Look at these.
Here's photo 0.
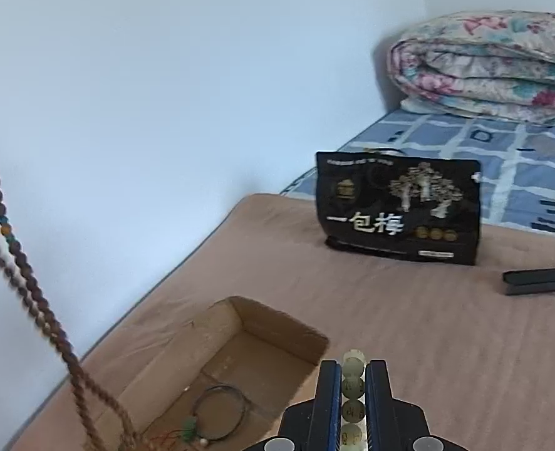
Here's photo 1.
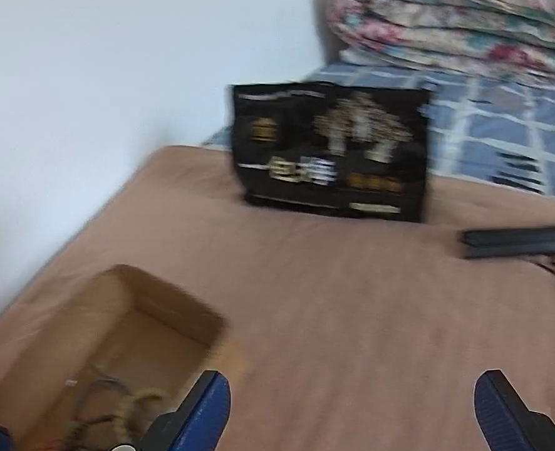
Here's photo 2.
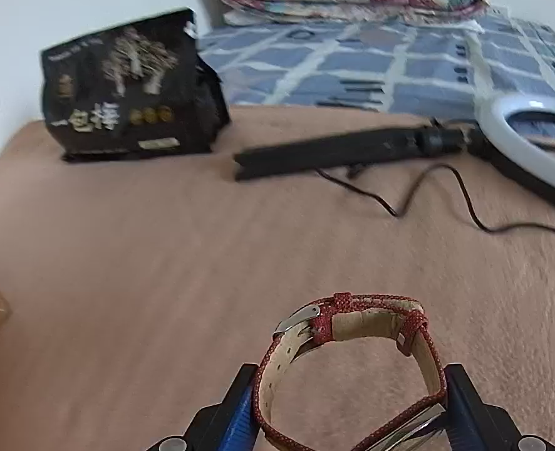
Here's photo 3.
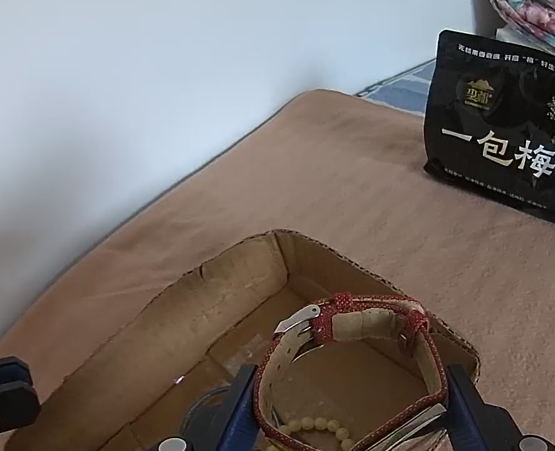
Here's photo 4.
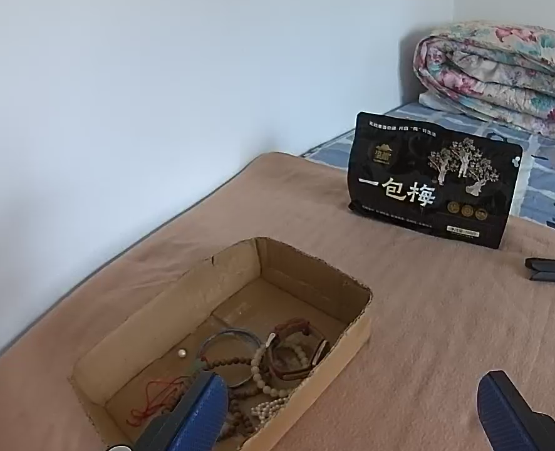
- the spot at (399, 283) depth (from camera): 44.0 centimeters
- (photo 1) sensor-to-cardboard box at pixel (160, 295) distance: 33.3 centimeters
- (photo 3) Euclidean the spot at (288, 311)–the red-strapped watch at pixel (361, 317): 16.0 centimeters
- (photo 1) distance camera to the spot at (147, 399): 29.2 centimeters
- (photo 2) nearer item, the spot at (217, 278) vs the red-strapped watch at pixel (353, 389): The red-strapped watch at pixel (353, 389)
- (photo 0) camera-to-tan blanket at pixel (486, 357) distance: 35.3 centimeters
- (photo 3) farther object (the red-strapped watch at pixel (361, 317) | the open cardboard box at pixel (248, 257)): The open cardboard box
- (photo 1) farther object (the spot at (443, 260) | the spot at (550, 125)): The spot at (550, 125)
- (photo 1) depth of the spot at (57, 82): 46.9 centimeters
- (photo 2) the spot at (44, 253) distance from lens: 32.2 centimeters
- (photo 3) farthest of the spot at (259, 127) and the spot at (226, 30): The spot at (259, 127)
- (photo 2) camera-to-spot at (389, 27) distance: 80.7 centimeters
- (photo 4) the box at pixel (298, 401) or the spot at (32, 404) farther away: The spot at (32, 404)
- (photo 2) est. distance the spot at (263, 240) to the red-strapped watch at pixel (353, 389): 13.2 centimeters
